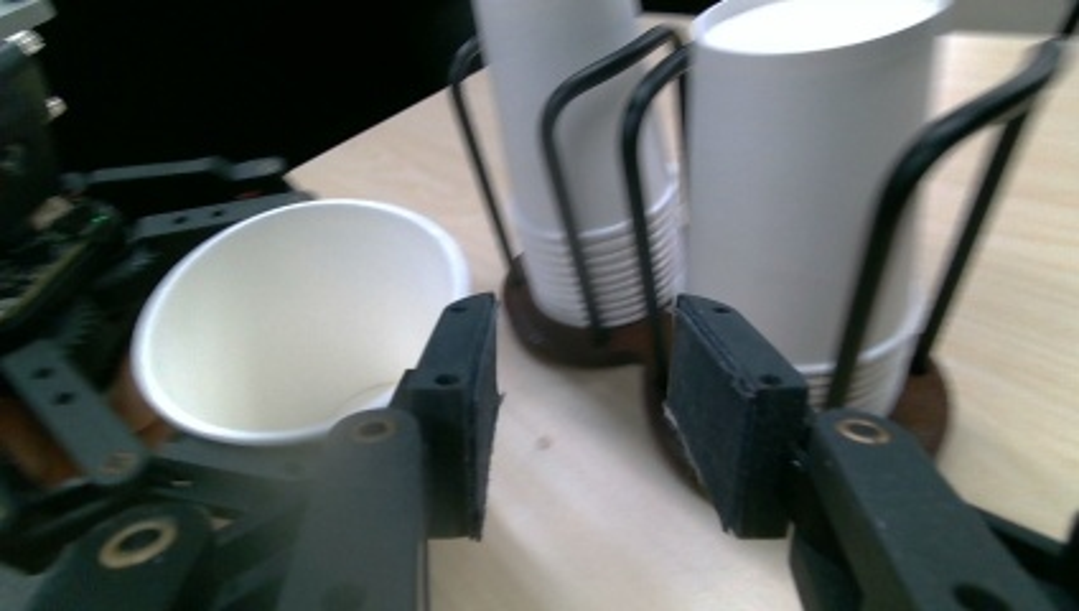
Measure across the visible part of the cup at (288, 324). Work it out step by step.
True span ≈ 7.8 cm
Opposite edges: (142, 398), (454, 242)
Span in the image = √((454 - 142)² + (398 - 242)²) = 349 px
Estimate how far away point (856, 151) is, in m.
0.123
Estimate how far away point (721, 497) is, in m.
0.080
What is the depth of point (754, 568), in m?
0.176
